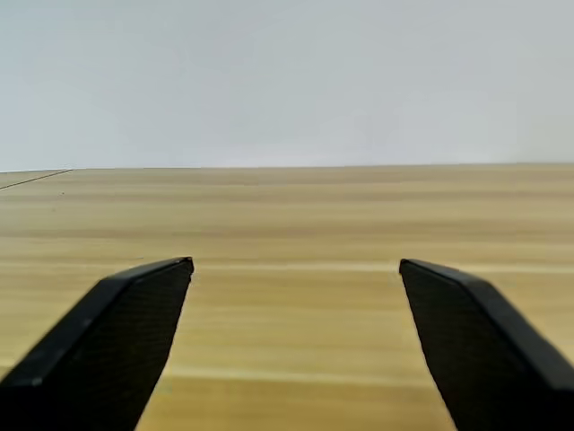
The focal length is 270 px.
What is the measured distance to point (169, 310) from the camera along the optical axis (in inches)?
3.30

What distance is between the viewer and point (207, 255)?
0.270m

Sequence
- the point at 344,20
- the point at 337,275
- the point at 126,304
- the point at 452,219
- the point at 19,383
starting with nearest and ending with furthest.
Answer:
1. the point at 19,383
2. the point at 126,304
3. the point at 337,275
4. the point at 452,219
5. the point at 344,20

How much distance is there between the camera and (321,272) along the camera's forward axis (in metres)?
0.239

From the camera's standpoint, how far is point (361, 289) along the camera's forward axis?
0.216 meters

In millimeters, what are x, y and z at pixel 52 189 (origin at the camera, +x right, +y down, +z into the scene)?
(-426, -79, 485)

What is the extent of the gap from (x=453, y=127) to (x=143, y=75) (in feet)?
1.846

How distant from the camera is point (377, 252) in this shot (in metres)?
0.267

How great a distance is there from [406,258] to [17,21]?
2.431ft

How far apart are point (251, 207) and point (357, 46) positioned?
12.64 inches

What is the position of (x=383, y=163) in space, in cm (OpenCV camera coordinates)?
(17.9, -13.3, 52.4)

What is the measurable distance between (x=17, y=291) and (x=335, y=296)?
0.262 m

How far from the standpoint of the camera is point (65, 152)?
0.556 meters

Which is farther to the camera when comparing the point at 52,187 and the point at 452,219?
the point at 52,187

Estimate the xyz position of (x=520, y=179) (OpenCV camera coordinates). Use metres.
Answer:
(0.372, -0.087, 0.439)

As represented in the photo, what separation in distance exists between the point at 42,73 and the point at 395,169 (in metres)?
0.677

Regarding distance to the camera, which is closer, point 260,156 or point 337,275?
point 337,275

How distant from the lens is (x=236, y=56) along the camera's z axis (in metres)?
0.460

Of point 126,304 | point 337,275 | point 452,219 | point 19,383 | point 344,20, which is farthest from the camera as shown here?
point 344,20

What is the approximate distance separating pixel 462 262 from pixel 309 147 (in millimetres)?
355

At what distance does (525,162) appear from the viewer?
1.643 ft

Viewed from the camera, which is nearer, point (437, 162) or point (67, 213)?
point (67, 213)

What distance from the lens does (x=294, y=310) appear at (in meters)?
0.195
